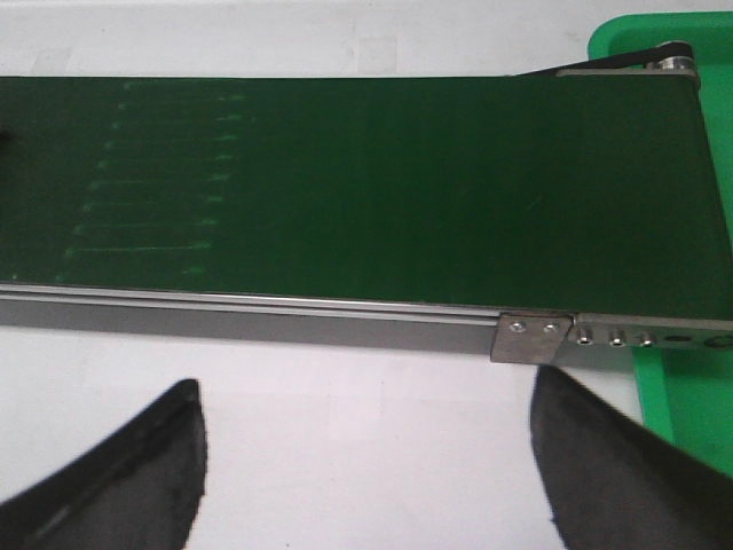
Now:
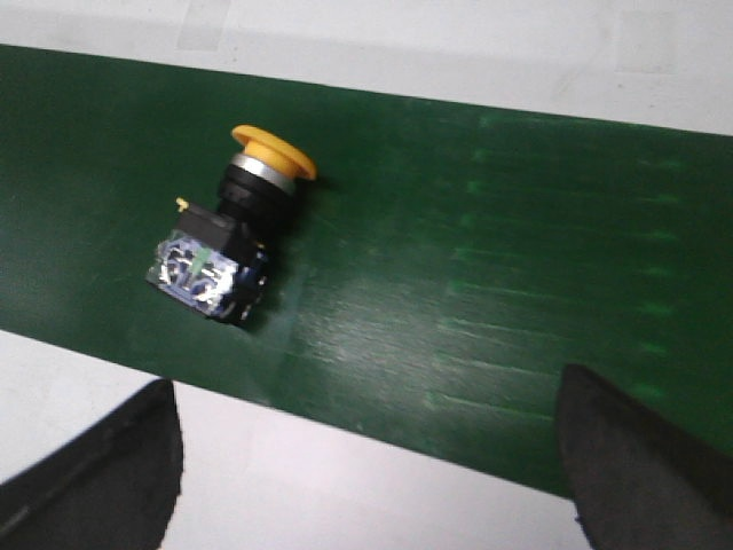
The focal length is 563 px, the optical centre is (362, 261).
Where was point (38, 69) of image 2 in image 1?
out of view
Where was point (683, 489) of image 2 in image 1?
on the gripper
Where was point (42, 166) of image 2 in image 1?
out of view
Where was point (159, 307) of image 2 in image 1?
out of view
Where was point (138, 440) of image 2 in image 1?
on the gripper
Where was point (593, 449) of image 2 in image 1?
on the gripper
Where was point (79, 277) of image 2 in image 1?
out of view
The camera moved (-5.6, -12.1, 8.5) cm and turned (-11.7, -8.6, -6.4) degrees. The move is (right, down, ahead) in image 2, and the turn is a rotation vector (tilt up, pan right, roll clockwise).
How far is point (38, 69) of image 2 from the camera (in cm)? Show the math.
In image 1: out of view, so can't triangulate
Estimated depth ≈ 30.5 cm
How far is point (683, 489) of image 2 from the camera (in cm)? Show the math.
In image 1: it moves with the camera, so can't triangulate
Estimated depth ≈ 7.4 cm
